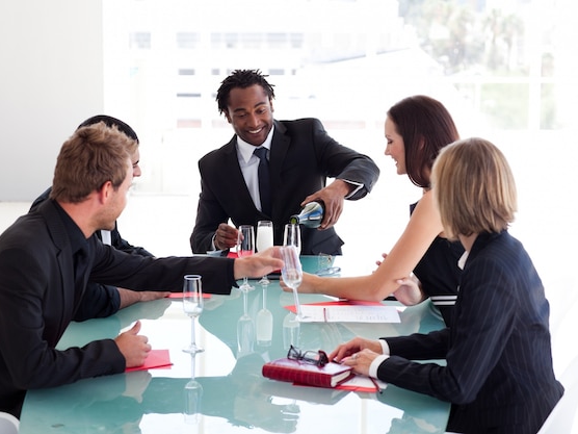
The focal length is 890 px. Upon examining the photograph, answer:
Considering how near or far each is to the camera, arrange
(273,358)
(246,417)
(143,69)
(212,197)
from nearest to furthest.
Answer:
(246,417) < (273,358) < (212,197) < (143,69)

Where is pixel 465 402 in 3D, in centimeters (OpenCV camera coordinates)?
(41, 43, 209)

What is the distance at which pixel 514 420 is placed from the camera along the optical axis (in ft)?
7.10

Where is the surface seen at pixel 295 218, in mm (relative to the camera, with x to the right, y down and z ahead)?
(27, 4, 3586)

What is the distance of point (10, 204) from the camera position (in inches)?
400

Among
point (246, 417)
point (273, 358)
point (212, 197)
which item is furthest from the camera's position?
point (212, 197)

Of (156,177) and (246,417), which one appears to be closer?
(246,417)

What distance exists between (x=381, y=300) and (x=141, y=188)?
27.5 ft

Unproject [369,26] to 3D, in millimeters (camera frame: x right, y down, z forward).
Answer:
(1043, -2463, 11545)

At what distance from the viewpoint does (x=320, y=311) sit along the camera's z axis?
9.76 ft

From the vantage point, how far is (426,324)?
2.89 metres

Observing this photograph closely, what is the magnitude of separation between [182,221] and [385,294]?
622cm

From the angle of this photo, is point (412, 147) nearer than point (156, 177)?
Yes

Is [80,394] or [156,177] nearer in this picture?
[80,394]

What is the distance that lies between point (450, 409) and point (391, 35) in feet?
34.8

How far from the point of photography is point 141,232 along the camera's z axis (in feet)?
27.6

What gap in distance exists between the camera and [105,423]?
6.56 ft

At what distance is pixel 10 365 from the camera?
86.2 inches

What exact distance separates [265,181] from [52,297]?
1.97 meters

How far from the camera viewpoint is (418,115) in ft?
10.2

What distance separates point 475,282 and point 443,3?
12607 millimetres

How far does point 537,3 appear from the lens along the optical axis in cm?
1181

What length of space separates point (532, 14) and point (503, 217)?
10351 mm
